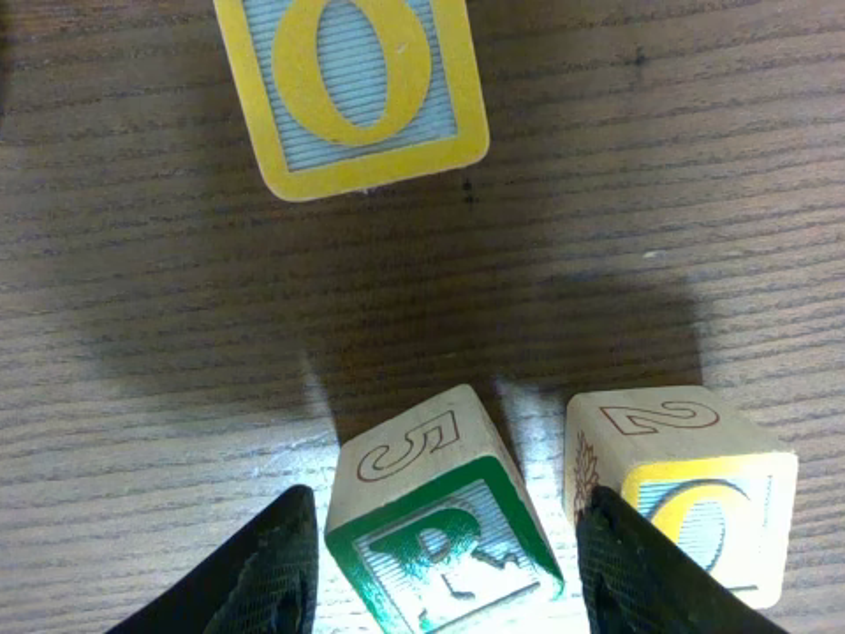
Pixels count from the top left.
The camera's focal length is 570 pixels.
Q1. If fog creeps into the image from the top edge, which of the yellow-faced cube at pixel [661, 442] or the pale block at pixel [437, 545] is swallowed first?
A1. the yellow-faced cube

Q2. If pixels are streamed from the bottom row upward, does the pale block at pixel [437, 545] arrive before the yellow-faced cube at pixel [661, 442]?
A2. yes

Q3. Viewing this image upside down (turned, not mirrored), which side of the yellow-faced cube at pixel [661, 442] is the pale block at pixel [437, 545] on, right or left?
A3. right

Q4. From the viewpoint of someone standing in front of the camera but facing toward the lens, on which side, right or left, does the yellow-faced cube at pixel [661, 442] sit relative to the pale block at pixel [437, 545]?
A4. left

